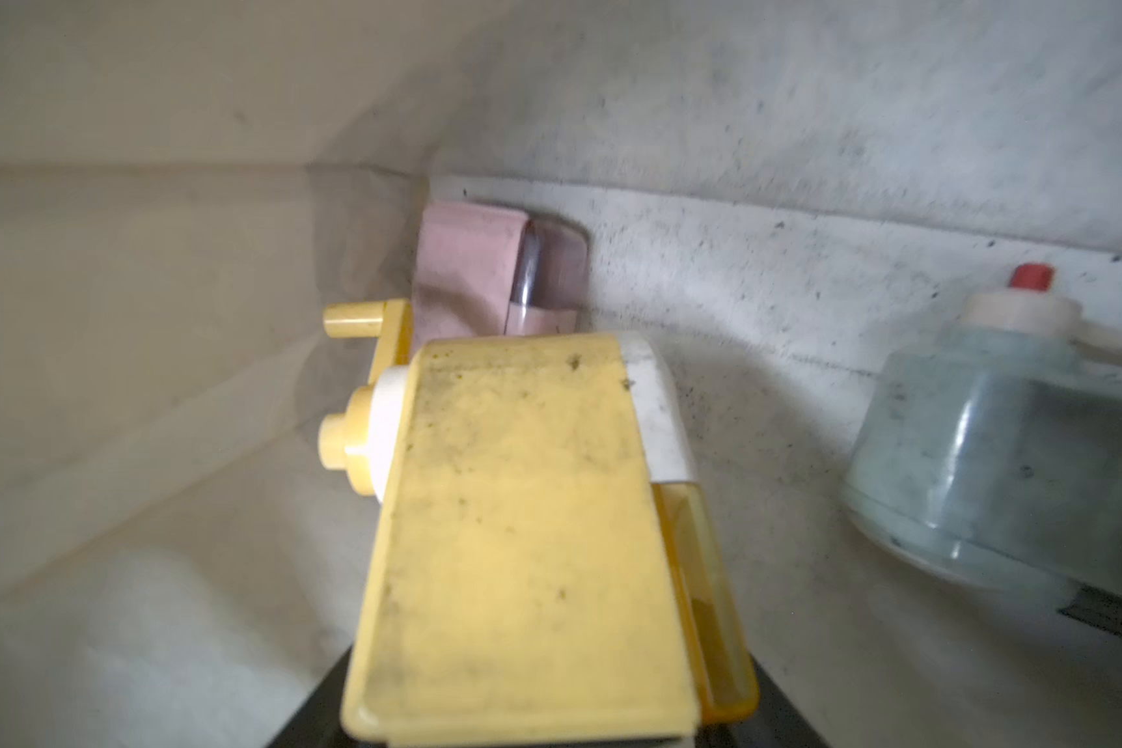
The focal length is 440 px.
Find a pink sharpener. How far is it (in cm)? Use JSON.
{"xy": [469, 271], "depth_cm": 18.5}
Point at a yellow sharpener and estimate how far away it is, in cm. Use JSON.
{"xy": [516, 528], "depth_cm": 7.3}
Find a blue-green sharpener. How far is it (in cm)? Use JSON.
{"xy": [990, 474], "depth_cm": 12.9}
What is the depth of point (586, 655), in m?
0.062
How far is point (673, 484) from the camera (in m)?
0.081
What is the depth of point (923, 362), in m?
0.147
